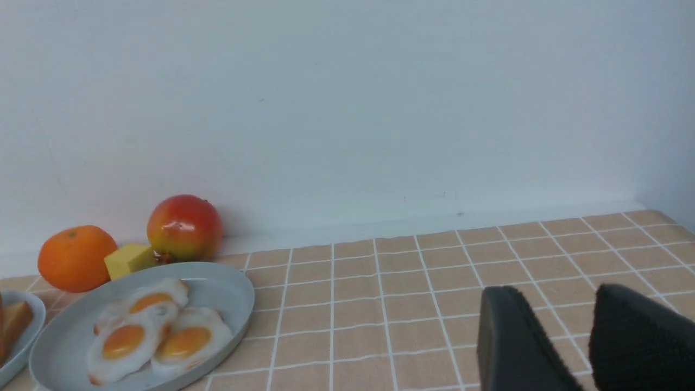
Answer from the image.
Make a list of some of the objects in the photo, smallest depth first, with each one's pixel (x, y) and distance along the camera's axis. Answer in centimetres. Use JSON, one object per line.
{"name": "fried egg", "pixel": [121, 348], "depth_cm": 41.4}
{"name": "gray plate", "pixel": [18, 358], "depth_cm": 41.4}
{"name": "gray plate", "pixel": [56, 359], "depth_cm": 42.4}
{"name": "fried egg", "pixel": [197, 334], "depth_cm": 43.2}
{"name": "brown bread slice", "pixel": [17, 317], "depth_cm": 46.7}
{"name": "fried egg", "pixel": [176, 291], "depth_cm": 49.6}
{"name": "orange fruit", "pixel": [71, 260], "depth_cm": 50.6}
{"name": "yellow block", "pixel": [128, 259], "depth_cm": 52.1}
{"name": "red apple", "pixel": [185, 227], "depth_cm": 52.9}

